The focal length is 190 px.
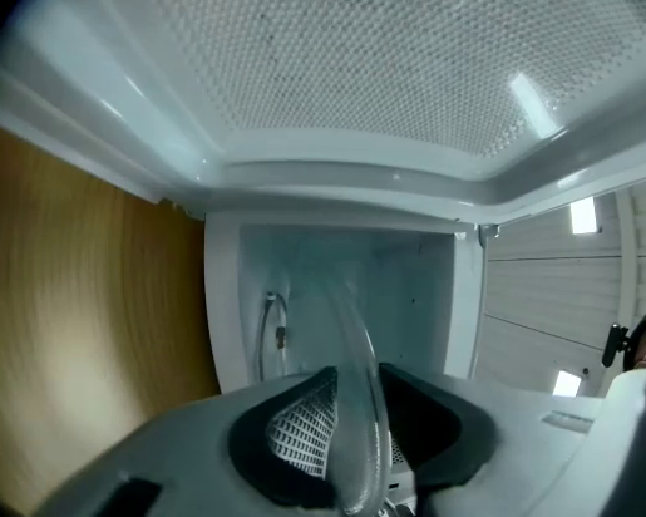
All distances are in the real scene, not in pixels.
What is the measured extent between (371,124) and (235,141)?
0.178ft

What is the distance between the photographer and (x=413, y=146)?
6.7 centimetres

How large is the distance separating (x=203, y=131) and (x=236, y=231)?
0.228 ft

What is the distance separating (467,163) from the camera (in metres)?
0.07

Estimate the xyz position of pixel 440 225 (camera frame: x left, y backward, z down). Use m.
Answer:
(-0.084, -0.121, -0.026)

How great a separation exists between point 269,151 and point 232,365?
141 mm

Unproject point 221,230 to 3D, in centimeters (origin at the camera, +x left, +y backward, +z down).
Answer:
(6.8, -12.3, -2.0)

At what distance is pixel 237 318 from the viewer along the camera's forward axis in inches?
4.91

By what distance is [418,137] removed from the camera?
0.204 ft

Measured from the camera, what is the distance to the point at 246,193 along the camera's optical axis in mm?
97

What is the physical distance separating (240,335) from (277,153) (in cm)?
11.6

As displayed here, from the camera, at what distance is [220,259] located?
124 millimetres

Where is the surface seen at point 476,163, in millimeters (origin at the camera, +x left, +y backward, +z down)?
(-69, -67, -47)

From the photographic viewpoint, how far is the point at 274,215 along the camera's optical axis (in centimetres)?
12.2

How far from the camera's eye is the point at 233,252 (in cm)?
12.4

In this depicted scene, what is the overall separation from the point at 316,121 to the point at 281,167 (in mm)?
31

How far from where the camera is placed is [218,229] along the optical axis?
12.3 centimetres
